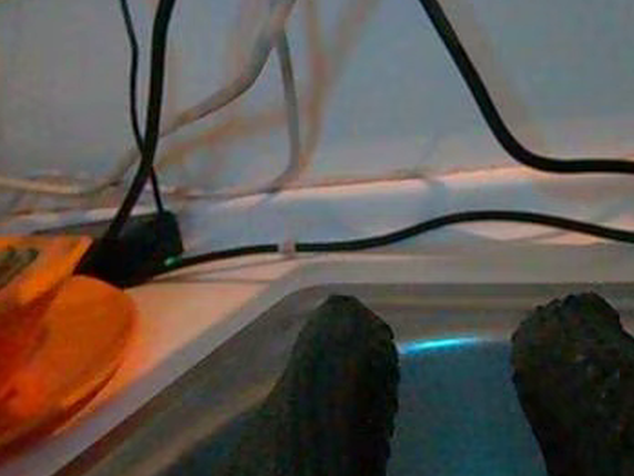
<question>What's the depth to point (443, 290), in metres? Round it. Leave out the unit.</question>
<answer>0.35</answer>
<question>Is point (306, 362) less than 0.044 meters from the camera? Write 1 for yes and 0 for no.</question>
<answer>0</answer>
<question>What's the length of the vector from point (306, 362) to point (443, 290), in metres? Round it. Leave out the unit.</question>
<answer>0.27</answer>
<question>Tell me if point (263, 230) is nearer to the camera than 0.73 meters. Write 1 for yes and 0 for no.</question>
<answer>1</answer>
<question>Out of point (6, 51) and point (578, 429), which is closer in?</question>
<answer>point (578, 429)</answer>
